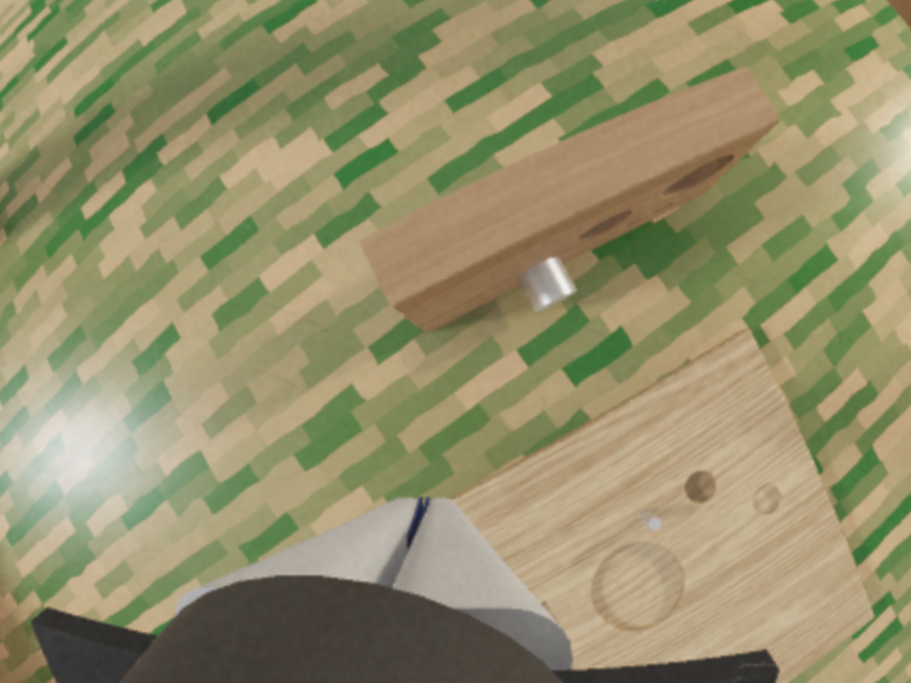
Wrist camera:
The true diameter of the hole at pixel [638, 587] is 4 cm.
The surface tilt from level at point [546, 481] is 0°.
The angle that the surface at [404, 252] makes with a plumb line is 90°.
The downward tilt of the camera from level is 84°.
